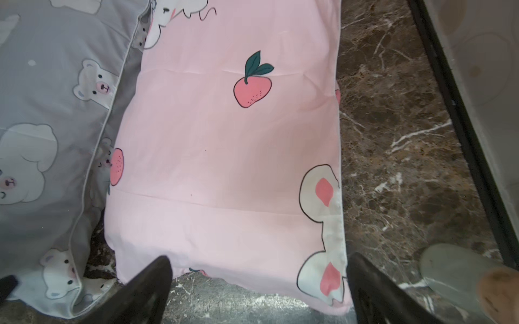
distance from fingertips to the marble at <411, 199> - 11 inches
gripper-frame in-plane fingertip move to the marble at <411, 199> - right 9 inches / down 3 inches
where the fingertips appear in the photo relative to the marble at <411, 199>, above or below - below
